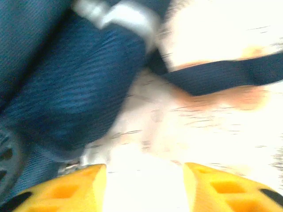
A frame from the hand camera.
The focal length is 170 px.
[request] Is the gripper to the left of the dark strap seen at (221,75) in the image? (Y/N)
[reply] Y
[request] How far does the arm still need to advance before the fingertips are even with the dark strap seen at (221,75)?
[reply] 7.0cm
